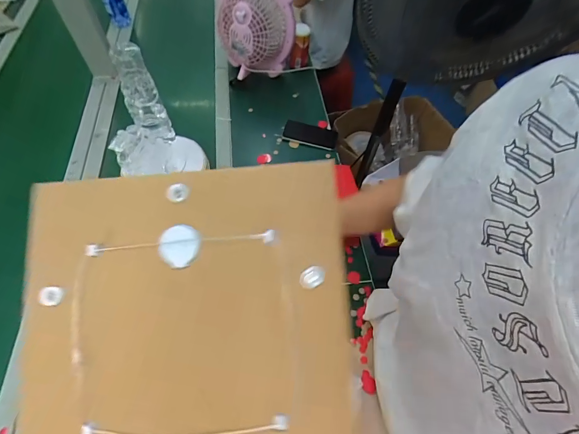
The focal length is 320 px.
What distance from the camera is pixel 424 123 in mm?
1463

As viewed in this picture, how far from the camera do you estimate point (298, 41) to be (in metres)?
1.024

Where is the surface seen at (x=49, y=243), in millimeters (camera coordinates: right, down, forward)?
(-172, 19, 230)

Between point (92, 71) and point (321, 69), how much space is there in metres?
0.877

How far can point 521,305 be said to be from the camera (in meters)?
0.200

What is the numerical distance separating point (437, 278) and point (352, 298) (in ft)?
1.400

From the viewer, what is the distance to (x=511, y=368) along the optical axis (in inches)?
8.30

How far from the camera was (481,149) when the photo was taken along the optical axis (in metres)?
0.259

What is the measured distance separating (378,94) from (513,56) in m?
1.601

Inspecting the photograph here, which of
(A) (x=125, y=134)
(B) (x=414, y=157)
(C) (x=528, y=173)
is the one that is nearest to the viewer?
(C) (x=528, y=173)

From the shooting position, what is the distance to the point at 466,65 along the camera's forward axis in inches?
26.32

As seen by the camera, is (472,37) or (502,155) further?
(472,37)

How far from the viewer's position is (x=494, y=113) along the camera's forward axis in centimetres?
25.9

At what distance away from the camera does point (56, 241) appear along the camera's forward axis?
9.10 inches

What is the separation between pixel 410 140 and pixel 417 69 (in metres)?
0.825

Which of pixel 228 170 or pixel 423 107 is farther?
pixel 423 107

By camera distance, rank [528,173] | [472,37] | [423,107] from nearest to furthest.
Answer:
[528,173]
[472,37]
[423,107]

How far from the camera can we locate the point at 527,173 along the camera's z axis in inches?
8.56

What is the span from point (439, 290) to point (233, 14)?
97.0 cm

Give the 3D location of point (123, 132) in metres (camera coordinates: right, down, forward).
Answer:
(-0.393, -0.200, 0.757)

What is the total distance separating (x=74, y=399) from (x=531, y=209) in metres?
0.317

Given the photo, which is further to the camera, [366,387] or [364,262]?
[364,262]

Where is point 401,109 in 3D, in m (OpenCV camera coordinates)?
(0.474, -0.453, 1.354)
